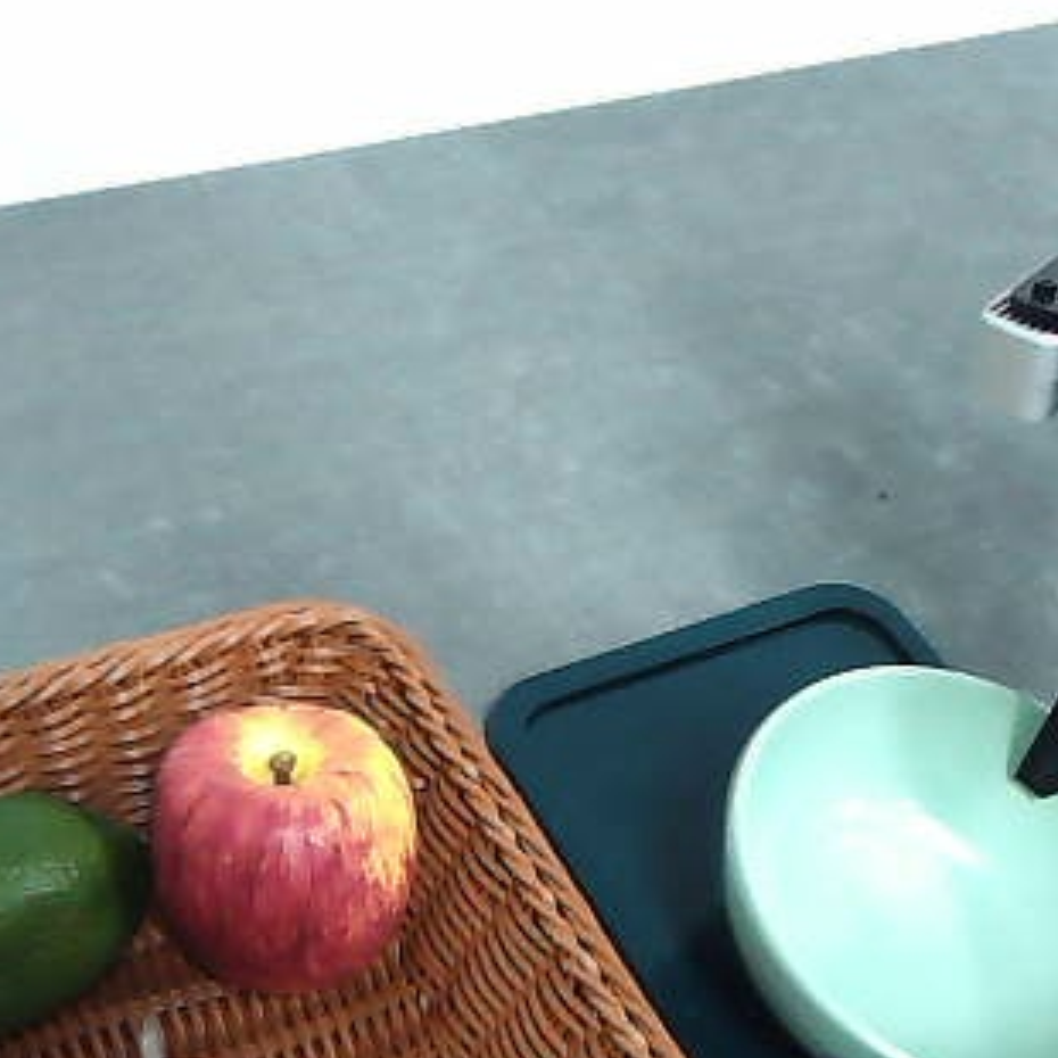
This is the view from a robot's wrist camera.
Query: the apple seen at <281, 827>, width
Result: 6.6 centimetres
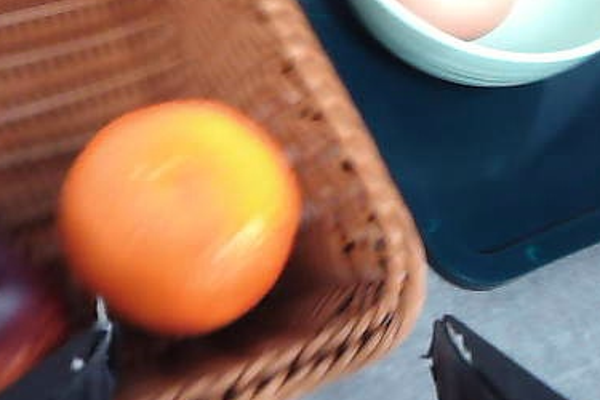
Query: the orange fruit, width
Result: 7.4 centimetres
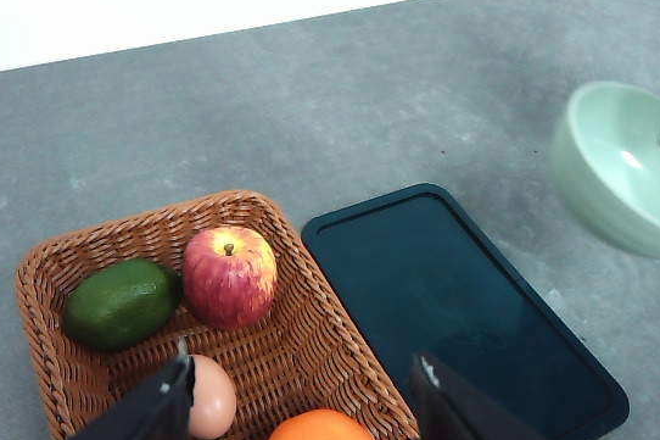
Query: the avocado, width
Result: 5.7 centimetres
